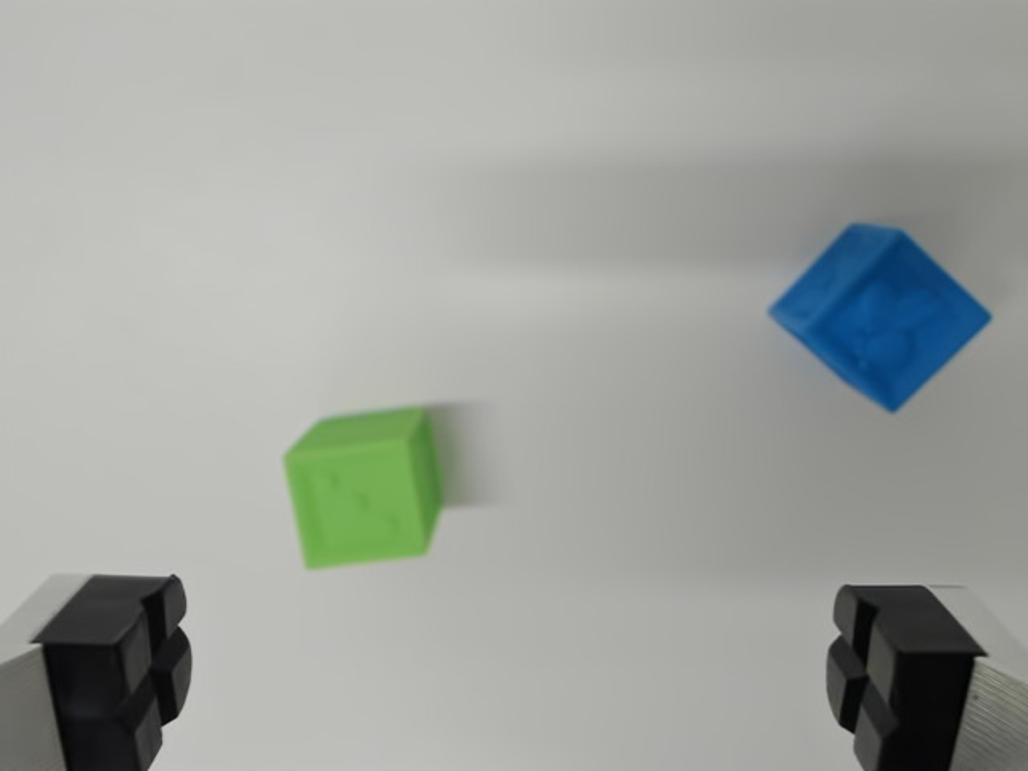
### A lid slides in horizontally and hides the blue cube at pixel x=876, y=305 only after hiding the green cube at pixel x=362, y=473. From which side of the image does it enter: right or left?
left

### Along the camera's left-right direction, which way would the green cube at pixel x=362, y=473 have to move to get closer to the blue cube at pixel x=876, y=305: right or left?
right

### Measuring distance in pixels from the image's bottom edge, which of the green cube at pixel x=362, y=473 or the blue cube at pixel x=876, y=305 is closer?
the green cube

